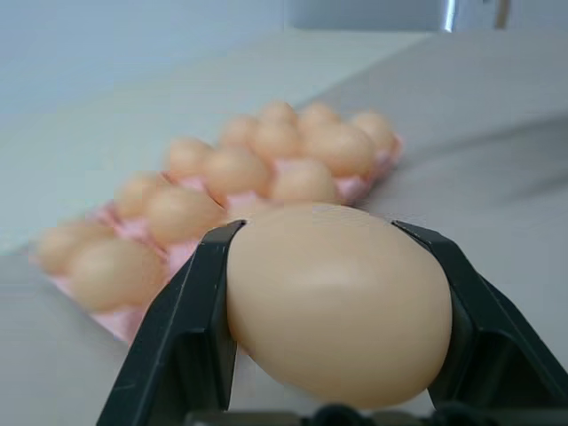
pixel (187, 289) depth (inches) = 3
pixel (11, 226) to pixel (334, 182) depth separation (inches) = 3
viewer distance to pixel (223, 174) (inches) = 9
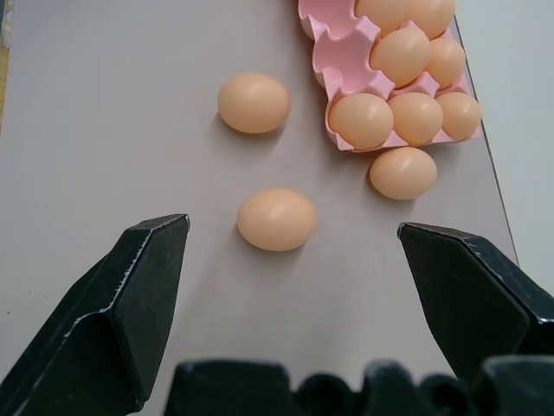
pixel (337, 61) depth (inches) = 10
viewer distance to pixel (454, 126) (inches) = 10
